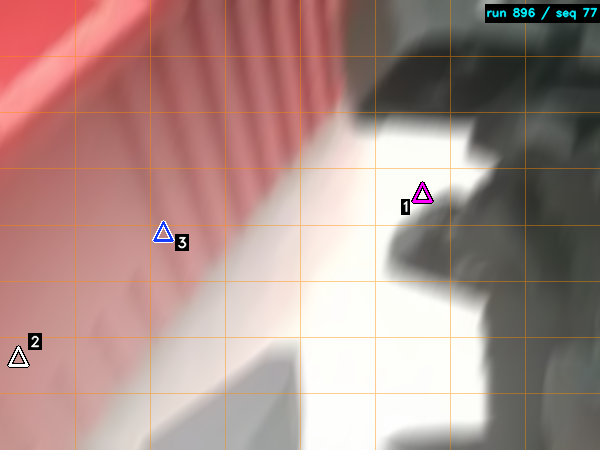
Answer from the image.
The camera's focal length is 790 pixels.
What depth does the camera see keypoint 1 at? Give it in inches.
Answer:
23 inches.
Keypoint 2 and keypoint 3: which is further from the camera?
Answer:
Keypoint 3.
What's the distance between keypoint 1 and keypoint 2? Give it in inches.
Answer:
13 inches.
